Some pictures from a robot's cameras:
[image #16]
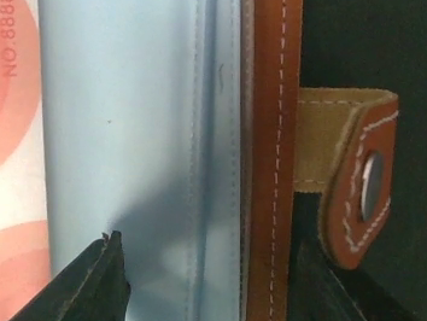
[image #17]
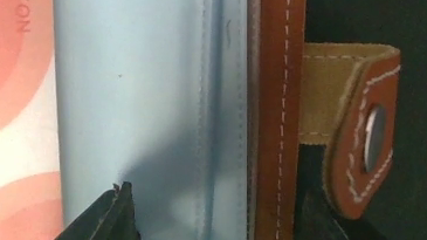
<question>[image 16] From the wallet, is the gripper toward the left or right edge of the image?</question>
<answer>left</answer>
